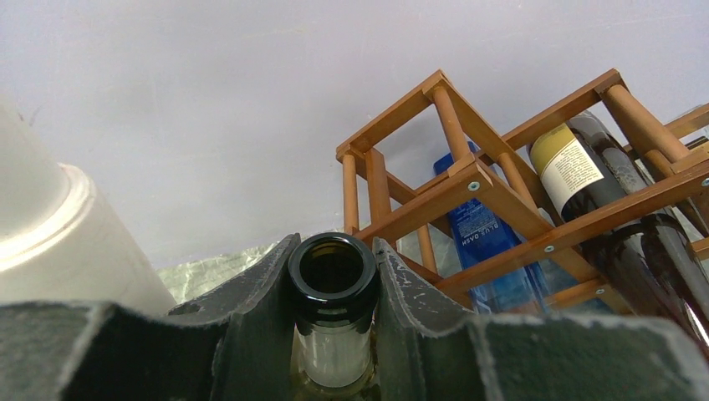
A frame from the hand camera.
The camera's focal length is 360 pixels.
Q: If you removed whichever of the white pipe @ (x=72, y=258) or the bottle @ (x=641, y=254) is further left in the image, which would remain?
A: The bottle.
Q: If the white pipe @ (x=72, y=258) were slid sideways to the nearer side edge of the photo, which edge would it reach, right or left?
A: Left.
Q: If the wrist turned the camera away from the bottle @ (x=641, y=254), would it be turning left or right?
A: Left.
